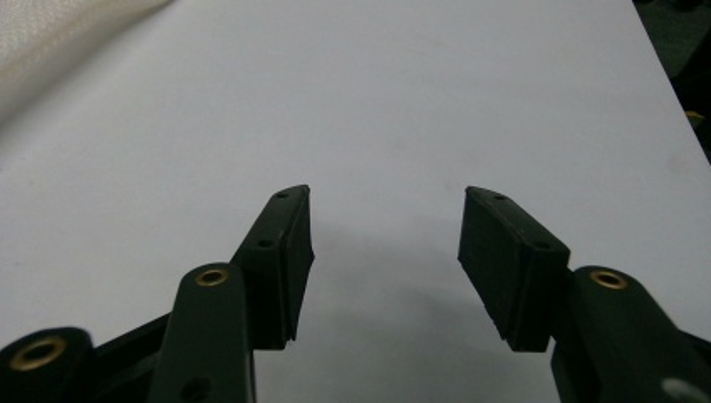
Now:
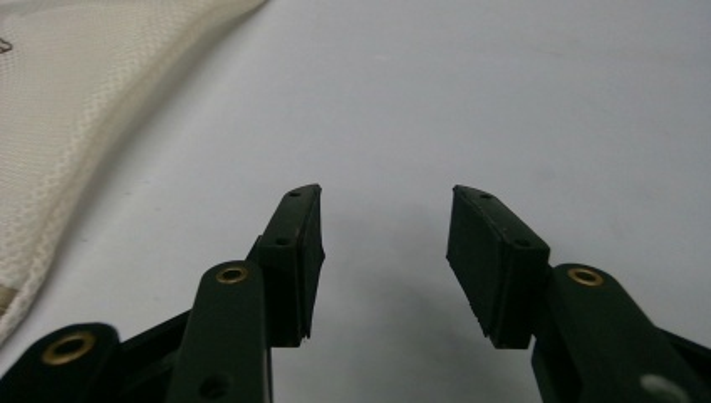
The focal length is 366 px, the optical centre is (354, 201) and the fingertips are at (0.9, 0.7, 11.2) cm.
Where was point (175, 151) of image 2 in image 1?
[59, 131]
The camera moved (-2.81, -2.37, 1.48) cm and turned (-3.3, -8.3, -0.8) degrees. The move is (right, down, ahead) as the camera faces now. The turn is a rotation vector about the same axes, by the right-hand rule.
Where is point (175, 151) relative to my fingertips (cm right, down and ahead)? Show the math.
Same point in image 1: (59, 131)
Lens distortion: small
With the camera's turn undone = (59, 131) rotated by (3.3, 8.3, 0.8) degrees = (136, 113)
Disparity in x = 136 - 175 = -39 px
Pixels from centre = 136 - 354 = -218 px
Depth = (focal length * move right - pixels from centre * move ahead) / disparity = (366 * (-2.81) - (-218) * 1.48) / (-39) = (-1028.46 - (-322.64)) / (-39) = -705.82 / (-39) = 18.1 cm
Right of the camera ≈ -9.0 cm
Down from the camera ≈ -2.4 cm
Offset = (right, down, depth) - fingertips = (-9.0, -2.4, 18.1) - (0.9, 0.7, 11.2) = (-9.9, -3.1, 6.9) cm
Between the fingers? no
